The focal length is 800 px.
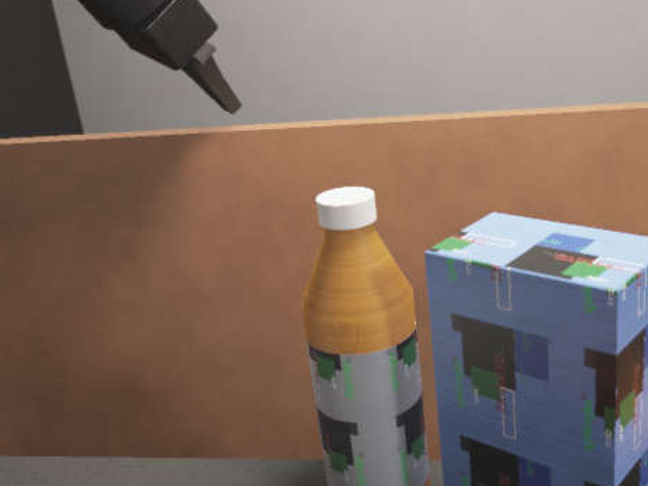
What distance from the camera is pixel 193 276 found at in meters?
0.740

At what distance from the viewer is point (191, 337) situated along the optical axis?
0.765 m

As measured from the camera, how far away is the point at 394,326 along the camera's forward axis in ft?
1.363

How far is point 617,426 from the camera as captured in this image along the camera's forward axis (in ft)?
1.103

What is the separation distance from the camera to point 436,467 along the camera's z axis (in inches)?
19.63

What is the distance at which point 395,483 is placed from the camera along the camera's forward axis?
17.53 inches

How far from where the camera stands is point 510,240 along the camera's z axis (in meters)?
0.375

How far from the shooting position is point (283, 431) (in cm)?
78.3

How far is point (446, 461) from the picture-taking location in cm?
41.6
